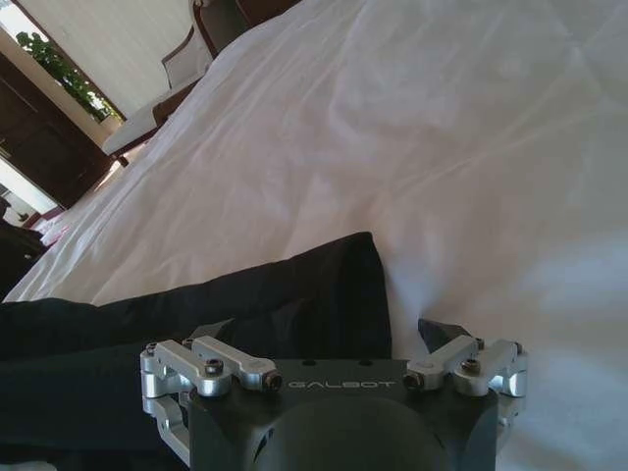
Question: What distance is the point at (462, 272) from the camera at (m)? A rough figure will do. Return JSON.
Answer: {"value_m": 0.22}

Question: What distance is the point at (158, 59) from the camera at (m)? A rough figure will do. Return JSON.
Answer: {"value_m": 3.72}

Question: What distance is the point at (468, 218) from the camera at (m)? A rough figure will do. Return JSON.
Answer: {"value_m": 0.24}

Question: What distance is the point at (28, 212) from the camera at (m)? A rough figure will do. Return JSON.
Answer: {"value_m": 4.64}

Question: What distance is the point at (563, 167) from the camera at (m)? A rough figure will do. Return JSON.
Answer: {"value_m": 0.23}

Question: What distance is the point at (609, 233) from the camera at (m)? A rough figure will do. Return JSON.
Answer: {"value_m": 0.19}

